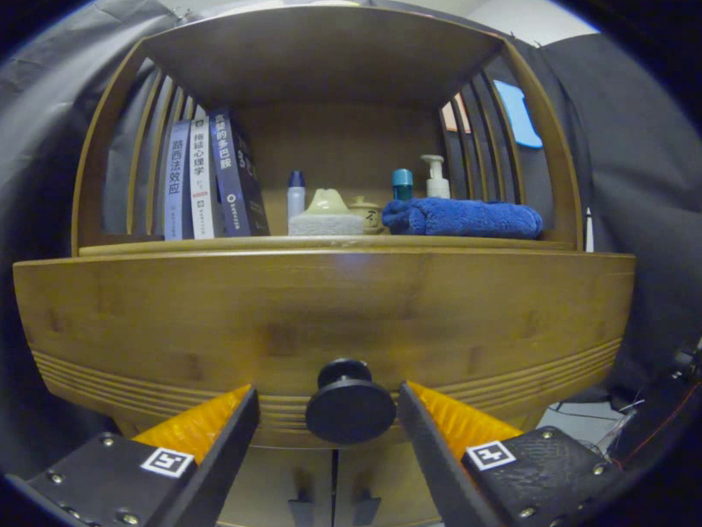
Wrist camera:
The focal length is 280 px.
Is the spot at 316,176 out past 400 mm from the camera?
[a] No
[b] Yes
b
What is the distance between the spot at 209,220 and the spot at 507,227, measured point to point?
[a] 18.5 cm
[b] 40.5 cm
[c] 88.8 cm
b
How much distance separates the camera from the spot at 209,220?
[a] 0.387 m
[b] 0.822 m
a
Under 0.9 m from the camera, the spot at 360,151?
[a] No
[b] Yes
b
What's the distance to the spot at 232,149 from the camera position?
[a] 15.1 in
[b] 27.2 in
a
